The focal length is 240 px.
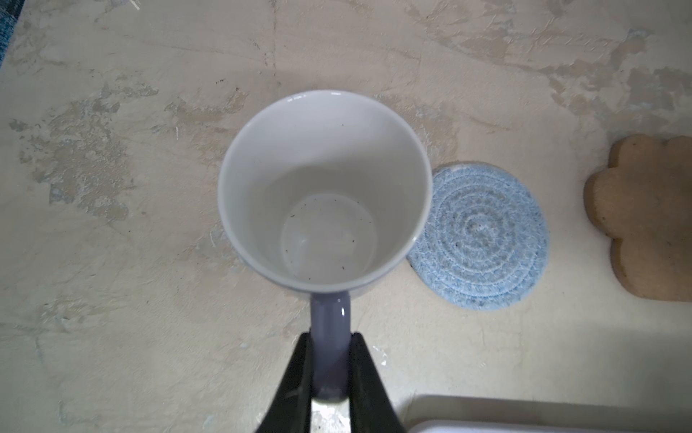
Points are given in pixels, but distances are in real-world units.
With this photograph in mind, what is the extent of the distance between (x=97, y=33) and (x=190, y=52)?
0.321 ft

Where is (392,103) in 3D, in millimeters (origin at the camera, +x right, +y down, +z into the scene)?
(53, -87, 212)

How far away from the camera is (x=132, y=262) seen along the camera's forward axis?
19.4cm

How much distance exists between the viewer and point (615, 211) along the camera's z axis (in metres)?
0.184

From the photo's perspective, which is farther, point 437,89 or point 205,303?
point 437,89

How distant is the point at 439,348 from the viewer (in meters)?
0.177

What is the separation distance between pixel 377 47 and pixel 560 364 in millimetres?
276

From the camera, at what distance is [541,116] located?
0.206 m

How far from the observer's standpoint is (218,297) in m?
0.188

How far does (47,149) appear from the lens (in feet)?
0.703

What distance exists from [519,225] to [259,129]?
196mm

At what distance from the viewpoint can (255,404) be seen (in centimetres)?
17.4

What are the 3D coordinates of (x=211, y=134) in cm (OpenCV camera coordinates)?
(-10.6, -6.1, 21.2)

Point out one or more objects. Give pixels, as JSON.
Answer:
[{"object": "lavender cup", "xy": [325, 187]}]

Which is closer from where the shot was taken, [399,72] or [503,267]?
[503,267]

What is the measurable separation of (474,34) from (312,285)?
26.2cm

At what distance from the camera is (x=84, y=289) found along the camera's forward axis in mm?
192

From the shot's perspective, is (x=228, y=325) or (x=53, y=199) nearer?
(x=228, y=325)
